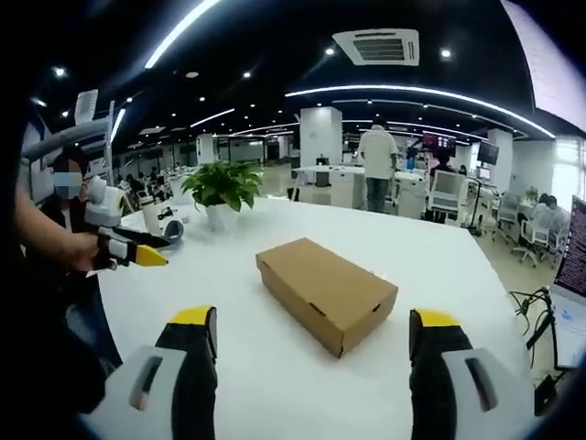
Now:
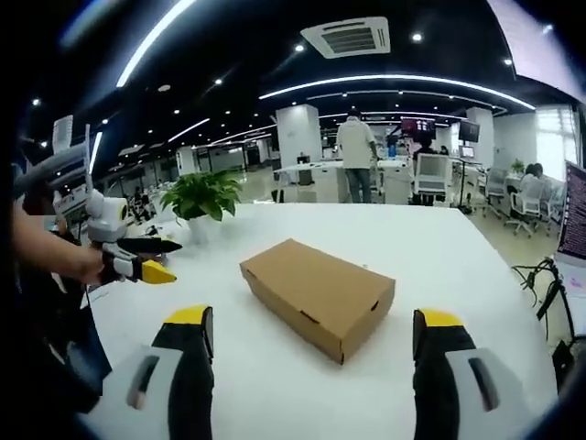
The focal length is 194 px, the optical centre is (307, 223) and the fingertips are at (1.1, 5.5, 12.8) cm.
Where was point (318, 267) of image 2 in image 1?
[329, 266]
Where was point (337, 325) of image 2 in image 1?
[341, 320]
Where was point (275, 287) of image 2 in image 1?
[287, 279]
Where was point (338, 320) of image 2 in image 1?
[343, 315]
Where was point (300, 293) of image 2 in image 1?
[311, 287]
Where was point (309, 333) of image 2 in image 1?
[313, 325]
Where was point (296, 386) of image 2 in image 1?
[295, 375]
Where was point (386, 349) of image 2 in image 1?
[383, 350]
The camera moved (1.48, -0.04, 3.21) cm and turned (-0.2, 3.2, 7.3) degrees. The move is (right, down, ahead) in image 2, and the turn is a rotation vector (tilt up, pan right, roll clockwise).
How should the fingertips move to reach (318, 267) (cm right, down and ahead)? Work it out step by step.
Match in image 1: (329, 266)
Lens distortion: small
Without the rotation = (329, 266) rotated by (0.2, -3.2, -7.3) degrees = (323, 263)
Parallax in x = 323 - 318 = 5 px, too small to triangulate
Depth ≈ 37.5 cm
Right of the camera ≈ 2.0 cm
Down from the camera ≈ 8.6 cm
Offset = (right, down, depth) - fingertips = (2.0, 8.6, 37.5) - (1.1, 5.5, 12.8) = (0.9, 3.1, 24.7) cm
Would the fingertips close on that exact spot? no
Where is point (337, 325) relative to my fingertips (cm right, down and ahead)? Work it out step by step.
Match in image 1: (341, 320)
Lens distortion: too large to triangulate
Depth ≈ 23.2 cm
Right of the camera ≈ 4.0 cm
Down from the camera ≈ 13.8 cm
Offset = (right, down, depth) - fingertips = (4.0, 13.8, 23.2) - (1.1, 5.5, 12.8) = (2.9, 8.3, 10.4) cm
Would the fingertips close on that exact spot? no
